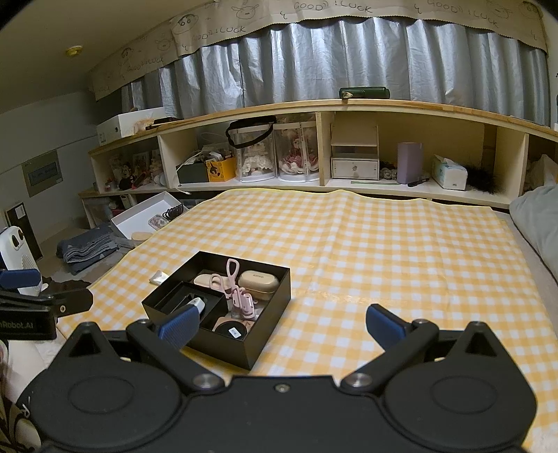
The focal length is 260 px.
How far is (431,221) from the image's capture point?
0.624 m

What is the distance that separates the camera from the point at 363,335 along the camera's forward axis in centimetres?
38.6

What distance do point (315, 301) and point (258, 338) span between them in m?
0.146

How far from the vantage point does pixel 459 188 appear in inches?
28.76

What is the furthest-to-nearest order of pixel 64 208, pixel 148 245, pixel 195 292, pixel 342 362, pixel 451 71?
pixel 64 208 > pixel 451 71 > pixel 148 245 > pixel 195 292 > pixel 342 362

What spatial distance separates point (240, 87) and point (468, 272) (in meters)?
1.210

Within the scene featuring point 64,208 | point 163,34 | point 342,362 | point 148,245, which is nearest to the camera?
point 342,362

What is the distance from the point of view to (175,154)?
1.092 meters

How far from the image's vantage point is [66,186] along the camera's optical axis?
1698mm

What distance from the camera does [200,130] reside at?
1188mm

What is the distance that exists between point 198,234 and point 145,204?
0.489 metres

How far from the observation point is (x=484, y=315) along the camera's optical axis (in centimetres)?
35.1

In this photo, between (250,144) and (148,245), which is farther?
(250,144)

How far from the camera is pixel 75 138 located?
167.1cm

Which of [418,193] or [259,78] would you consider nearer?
[418,193]

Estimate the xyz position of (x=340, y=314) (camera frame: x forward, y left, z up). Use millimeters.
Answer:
(432, -98, -126)

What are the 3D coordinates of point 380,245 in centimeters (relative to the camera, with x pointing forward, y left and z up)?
(58.3, -22.6, -0.9)

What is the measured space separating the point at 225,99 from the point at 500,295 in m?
1.304

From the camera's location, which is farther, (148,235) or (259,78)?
(259,78)

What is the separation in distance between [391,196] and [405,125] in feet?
1.046

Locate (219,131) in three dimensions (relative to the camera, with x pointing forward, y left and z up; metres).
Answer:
(1.161, 0.313, 0.538)

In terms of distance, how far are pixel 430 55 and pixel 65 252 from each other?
6.349 ft

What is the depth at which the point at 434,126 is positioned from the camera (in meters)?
0.813
